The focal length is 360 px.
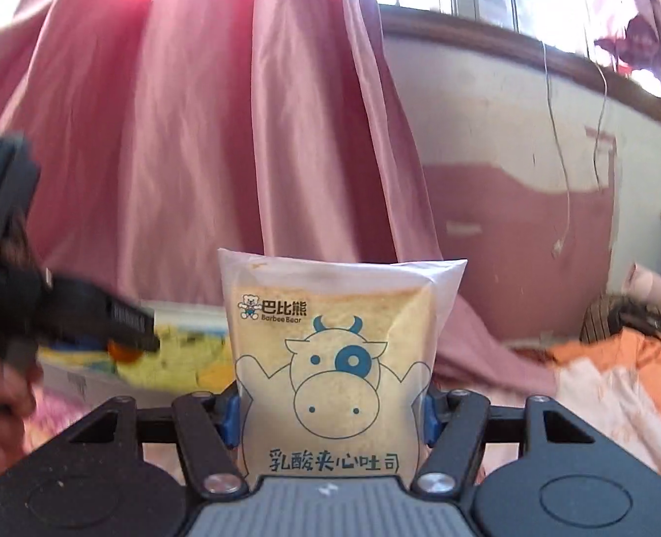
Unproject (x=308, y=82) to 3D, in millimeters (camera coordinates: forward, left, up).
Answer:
(388, 26, 219)

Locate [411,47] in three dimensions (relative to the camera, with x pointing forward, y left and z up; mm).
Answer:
(541, -140, 388)

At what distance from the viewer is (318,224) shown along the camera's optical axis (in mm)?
439

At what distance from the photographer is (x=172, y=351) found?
1.251 ft

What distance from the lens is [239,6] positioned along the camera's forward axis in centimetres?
41.9

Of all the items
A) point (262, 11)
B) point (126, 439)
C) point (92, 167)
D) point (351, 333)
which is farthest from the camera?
point (92, 167)

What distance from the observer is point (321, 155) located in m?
0.412

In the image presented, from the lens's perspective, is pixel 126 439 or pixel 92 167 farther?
pixel 92 167

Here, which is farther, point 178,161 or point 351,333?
point 178,161

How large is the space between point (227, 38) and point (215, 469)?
52.8 cm

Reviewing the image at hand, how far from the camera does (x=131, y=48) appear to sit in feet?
1.501

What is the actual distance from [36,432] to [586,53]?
1.102 m

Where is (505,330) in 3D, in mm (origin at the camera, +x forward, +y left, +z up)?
(633, -335, -116)

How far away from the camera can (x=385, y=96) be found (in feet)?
1.361

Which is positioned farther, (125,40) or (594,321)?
(594,321)

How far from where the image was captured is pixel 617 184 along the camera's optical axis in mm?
581

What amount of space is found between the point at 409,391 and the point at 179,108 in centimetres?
47.6

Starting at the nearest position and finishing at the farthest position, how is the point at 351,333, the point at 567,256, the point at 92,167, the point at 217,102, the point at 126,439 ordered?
the point at 126,439
the point at 351,333
the point at 217,102
the point at 92,167
the point at 567,256

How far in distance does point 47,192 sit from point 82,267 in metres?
0.143

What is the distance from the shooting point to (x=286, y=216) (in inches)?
17.10

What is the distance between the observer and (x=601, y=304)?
22.04 inches

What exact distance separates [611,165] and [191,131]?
0.785 meters

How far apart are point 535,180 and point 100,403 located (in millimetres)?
711
